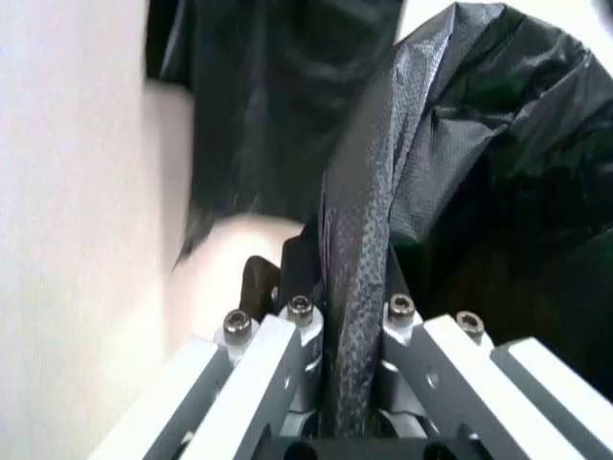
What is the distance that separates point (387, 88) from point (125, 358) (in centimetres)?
35.4

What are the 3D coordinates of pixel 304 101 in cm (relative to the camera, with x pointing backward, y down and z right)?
(-36.1, -11.3, -0.1)

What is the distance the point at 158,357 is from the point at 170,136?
19.5 centimetres

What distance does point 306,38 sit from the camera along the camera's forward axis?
34.3cm

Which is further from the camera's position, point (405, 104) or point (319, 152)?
point (319, 152)

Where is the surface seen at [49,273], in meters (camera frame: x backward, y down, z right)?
(-0.283, 0.029, -0.236)

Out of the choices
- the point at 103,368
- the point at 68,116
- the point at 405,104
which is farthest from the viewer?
the point at 103,368

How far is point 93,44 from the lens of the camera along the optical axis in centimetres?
26.1

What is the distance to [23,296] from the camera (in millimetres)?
276

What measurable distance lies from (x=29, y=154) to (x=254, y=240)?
224mm

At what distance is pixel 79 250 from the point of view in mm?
292

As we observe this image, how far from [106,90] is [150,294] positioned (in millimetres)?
161

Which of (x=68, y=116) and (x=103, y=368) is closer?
(x=68, y=116)

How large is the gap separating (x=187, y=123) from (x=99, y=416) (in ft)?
0.861

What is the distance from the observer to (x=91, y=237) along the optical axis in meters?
0.295

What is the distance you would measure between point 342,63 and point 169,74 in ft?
0.619

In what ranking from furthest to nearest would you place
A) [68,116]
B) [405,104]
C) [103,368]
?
[103,368] → [68,116] → [405,104]

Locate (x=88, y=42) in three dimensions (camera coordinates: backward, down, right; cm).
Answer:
(-25.9, -11.9, -18.2)

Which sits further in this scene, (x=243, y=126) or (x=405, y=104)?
(x=243, y=126)

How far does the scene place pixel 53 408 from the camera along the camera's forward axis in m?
0.313

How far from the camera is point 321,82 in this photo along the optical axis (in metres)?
0.358

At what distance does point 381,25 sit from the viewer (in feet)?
1.177

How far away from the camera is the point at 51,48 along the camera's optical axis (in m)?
0.247
